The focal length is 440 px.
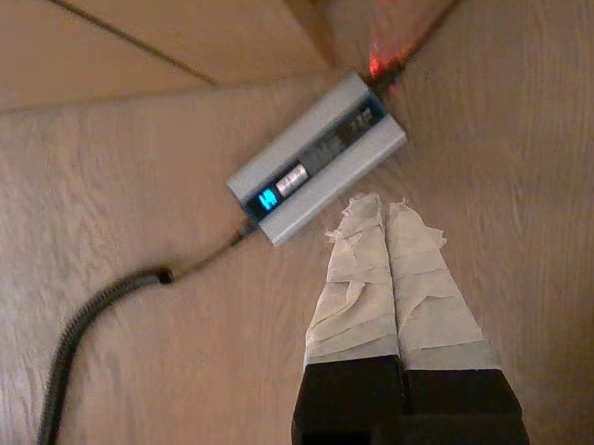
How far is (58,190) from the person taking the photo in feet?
2.306

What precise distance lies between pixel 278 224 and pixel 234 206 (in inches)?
3.84

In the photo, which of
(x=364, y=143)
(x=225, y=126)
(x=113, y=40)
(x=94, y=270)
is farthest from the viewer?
(x=94, y=270)

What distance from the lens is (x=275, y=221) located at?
0.565m

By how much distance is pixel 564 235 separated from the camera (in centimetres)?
52.5

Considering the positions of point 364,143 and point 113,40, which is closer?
point 113,40

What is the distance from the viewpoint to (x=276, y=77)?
587 millimetres

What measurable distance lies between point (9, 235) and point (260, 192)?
0.447 metres

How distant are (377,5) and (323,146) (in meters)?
0.203

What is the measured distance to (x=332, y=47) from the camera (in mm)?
577

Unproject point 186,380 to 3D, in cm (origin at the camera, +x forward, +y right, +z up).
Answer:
(67.4, -16.7, -24.0)

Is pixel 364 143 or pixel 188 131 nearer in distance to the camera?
pixel 364 143

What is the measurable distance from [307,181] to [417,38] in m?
0.234

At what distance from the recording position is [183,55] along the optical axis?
47.9 centimetres

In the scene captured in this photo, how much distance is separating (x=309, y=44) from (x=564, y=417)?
0.565 meters

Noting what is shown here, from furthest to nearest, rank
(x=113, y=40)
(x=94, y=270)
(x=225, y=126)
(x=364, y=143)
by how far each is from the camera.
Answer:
(x=94, y=270), (x=225, y=126), (x=364, y=143), (x=113, y=40)

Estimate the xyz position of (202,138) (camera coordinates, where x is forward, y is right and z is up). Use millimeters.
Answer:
(637, -134, 120)

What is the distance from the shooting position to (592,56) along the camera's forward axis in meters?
0.505

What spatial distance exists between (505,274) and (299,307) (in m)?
0.282

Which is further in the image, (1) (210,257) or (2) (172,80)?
(1) (210,257)

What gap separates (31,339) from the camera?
29.21 inches

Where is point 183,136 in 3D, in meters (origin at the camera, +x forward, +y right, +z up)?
(0.644, -0.161, 0.123)

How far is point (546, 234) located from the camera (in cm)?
53.0
